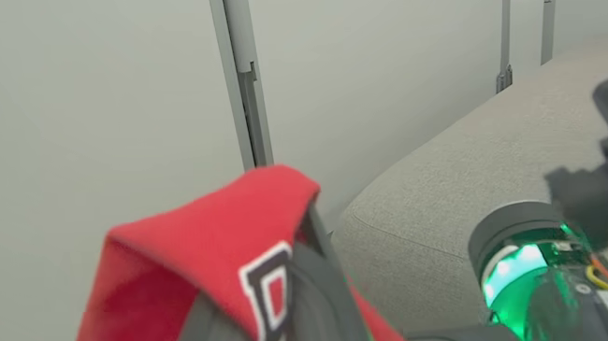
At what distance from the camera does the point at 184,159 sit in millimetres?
730

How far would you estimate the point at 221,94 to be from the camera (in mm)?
755

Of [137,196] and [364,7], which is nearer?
[137,196]

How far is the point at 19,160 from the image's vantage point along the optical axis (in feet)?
1.79

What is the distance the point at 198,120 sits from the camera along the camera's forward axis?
73.4cm

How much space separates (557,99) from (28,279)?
85.0 cm

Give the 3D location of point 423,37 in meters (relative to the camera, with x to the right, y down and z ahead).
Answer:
(0.309, -0.344, 1.185)

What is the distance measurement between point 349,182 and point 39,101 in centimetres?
69.7

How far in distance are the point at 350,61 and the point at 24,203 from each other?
679 millimetres

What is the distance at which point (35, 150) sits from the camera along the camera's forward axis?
55.9 cm

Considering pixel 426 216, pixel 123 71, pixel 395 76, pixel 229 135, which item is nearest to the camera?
pixel 426 216

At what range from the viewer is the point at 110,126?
0.63 meters

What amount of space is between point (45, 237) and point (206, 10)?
15.93 inches

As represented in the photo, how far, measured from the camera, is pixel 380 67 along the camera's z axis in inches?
42.30

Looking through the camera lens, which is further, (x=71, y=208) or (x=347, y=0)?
(x=347, y=0)

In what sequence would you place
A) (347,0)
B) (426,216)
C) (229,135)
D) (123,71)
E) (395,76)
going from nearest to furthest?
1. (426,216)
2. (123,71)
3. (229,135)
4. (347,0)
5. (395,76)

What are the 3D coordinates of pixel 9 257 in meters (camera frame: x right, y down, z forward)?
(-0.371, 0.110, 0.562)

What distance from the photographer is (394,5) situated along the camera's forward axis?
1.06m

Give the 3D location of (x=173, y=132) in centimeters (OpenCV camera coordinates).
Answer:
(-20.2, -6.0, 70.4)

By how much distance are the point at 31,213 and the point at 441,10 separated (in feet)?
3.54

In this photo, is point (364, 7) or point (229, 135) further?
point (364, 7)

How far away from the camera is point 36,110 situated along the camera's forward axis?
0.55 meters

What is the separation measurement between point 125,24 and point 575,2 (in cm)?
129.9
